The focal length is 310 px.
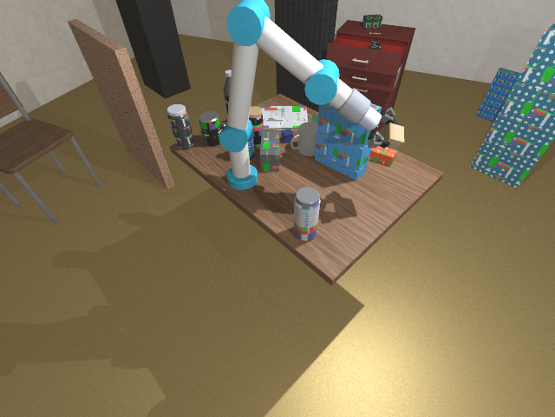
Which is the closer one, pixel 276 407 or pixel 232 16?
pixel 232 16

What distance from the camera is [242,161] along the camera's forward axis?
944 millimetres

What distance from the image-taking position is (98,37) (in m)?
1.674

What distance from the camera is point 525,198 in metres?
2.115

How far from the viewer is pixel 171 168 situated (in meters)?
2.404

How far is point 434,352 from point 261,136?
50.08 inches

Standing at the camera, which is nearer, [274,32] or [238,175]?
[274,32]

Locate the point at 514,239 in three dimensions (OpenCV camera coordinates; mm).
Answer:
(1445, 188, 1884)

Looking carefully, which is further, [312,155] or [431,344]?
[431,344]

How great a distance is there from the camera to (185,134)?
1.112m

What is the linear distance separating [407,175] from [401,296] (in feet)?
2.843

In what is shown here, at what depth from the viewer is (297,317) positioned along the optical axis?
1.576 m

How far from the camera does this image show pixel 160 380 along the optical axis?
1.389 m

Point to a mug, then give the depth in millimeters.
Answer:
[306, 141], 1076 millimeters

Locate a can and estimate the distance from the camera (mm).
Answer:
[210,128], 1108 mm

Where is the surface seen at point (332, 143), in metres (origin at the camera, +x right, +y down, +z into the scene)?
(0.179, -0.210, 1.003)

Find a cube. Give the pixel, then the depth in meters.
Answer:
(393,135), 0.780 meters

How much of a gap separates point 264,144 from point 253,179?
0.138 metres

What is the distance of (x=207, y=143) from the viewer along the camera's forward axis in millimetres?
1160

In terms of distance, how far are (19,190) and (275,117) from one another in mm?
2139

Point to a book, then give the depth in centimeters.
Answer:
[284, 117], 128.1 centimeters
